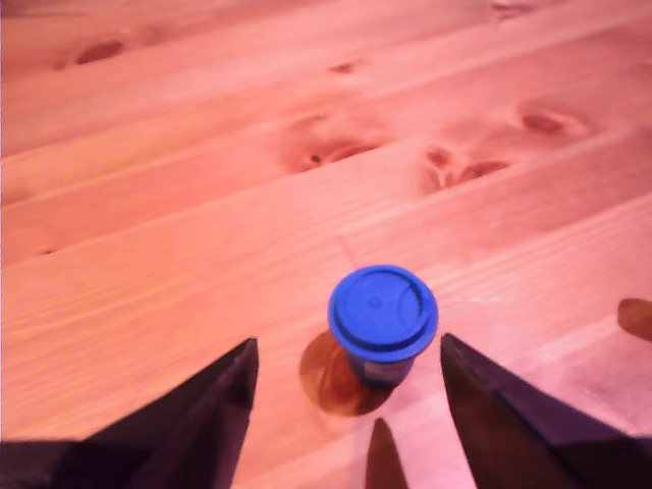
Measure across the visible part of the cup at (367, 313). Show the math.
Actual size ≈ 3.5 cm
Endpoints: (334, 289), (421, 351)
Size in the image = sqrt((421 - 334)^2 + (351 - 289)^2) = 107 px
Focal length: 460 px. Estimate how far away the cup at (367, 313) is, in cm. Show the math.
Distance = focal length * actual size / size in the image = 460 * 3.5 / 107 = 15.0 cm
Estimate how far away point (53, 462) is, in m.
0.06
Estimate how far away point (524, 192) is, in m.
0.24
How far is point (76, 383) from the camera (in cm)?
18.7
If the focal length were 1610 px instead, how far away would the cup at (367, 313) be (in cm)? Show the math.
Distance = focal length * actual size / size in the image = 1610 * 3.5 / 107 = 52.7 cm
